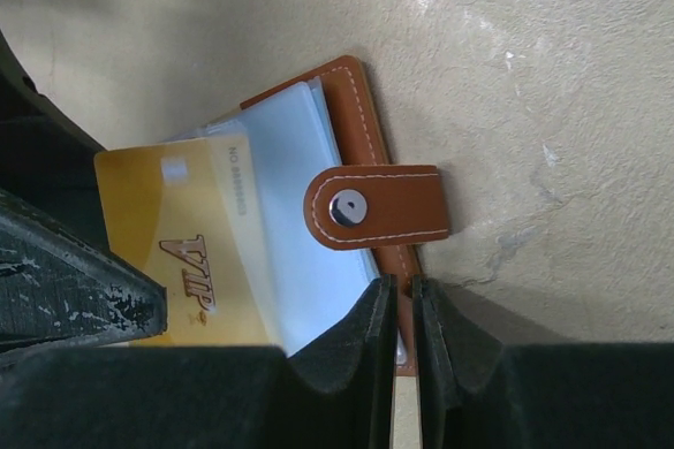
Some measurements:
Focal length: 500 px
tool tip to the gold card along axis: 0.034 m
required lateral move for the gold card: left
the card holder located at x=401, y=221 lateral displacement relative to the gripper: left by 0.001 m
